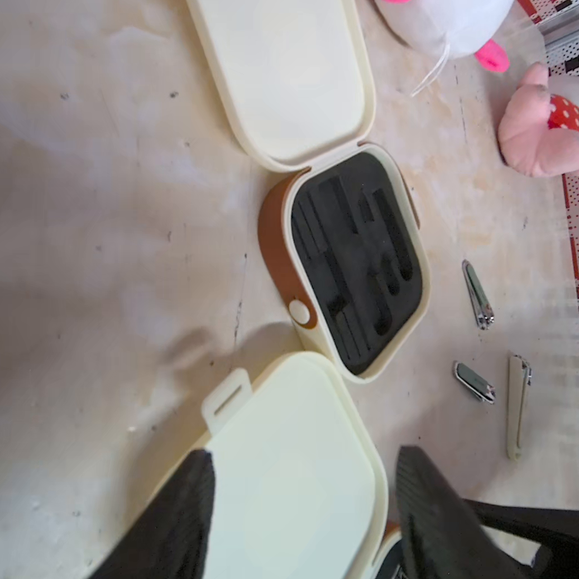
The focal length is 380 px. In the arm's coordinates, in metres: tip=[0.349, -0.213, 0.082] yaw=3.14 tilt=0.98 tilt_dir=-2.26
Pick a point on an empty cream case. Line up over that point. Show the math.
Empty cream case: pixel (354, 266)
Going straight down, the gripper lands at: (185, 429)
Offset right in the picture ~ 0.083 m
Offset up in the picture ~ 0.066 m
Picture right, in the arm's axes = (cos(yaw), sin(yaw)) = (cos(3.14), sin(3.14)) = (-1.000, 0.002)
Picture up, in the arm's axes = (-sin(yaw), cos(yaw)) = (-0.002, -1.000)
Move = offset right * picture right + offset up * picture up = 0.083 * (-1.000, 0.002) + 0.066 * (-0.002, -1.000) = (-0.083, -0.066) m
Goal = tip + move = (0.349, -0.213) + (-0.083, -0.066) = (0.266, -0.279) m
Distance to move = sqrt((-0.083)**2 + (-0.066)**2) = 0.106 m
Lined up to begin with (within 0.02 m)? 0.106 >= 0.02, so no
